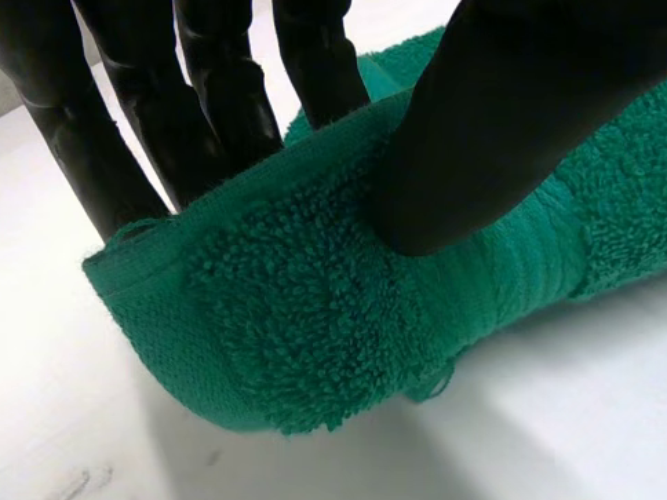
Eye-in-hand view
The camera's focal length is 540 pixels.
**Question:** In this picture, how far from the camera is the spot at (x=201, y=488) (m)? A rough figure will do. Just the number.
**Answer:** 0.21

**Question:** is the spot at (x=76, y=227) further away than 0.2 meters from cam
**Answer:** Yes

**Question:** Which is closest to the camera between the spot at (x=602, y=474) and the spot at (x=55, y=391)?
**Answer:** spot at (x=602, y=474)

**Question:** Can you tell how far the spot at (x=40, y=441) is from the camera (m)? A rough figure will do. Just the number.
**Answer:** 0.26

**Question:** How far from the camera would you say the spot at (x=55, y=473) is (m)? A rough figure will do. Just the number.
**Answer:** 0.24

**Question:** Estimate how far the spot at (x=40, y=441) lies from the spot at (x=76, y=227) in the physical scene. [m] A rough figure will do. Just the number.
**Answer:** 0.19

**Question:** Taking 0.5 meters as the threshold, is the spot at (x=88, y=431) beyond it from the camera?
**Answer:** No

